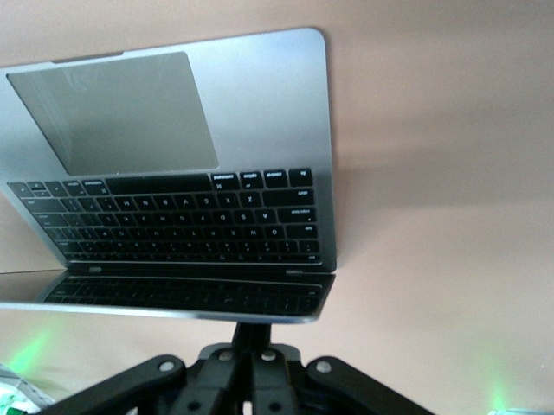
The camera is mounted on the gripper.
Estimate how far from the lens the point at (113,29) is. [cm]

21.0

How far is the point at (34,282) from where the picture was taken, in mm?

358

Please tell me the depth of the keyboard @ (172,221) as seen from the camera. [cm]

29.9

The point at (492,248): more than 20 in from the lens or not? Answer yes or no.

no

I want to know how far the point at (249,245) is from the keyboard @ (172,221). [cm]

7.2

